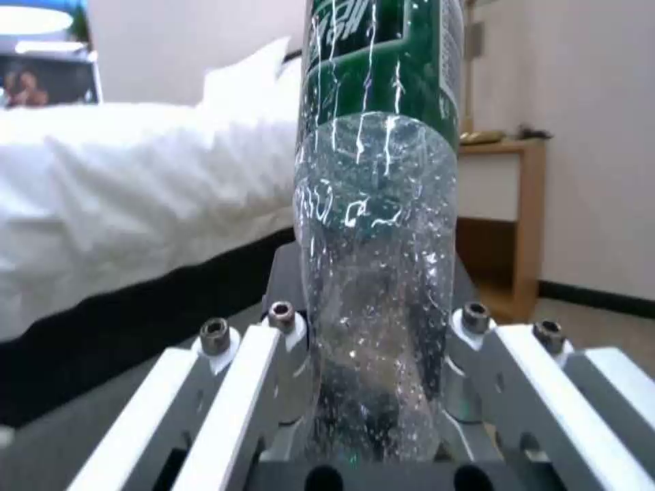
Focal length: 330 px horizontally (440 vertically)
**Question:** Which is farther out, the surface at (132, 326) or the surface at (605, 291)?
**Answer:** surface at (605, 291)

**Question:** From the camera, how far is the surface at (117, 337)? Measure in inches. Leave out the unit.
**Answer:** 24.4

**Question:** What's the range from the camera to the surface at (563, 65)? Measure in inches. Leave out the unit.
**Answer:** 43.4

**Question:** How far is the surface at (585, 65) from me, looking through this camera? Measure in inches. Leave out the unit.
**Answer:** 41.9

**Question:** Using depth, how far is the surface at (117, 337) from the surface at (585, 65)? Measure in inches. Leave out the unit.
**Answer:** 55.8

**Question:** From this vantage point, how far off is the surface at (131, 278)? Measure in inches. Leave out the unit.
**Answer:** 23.2

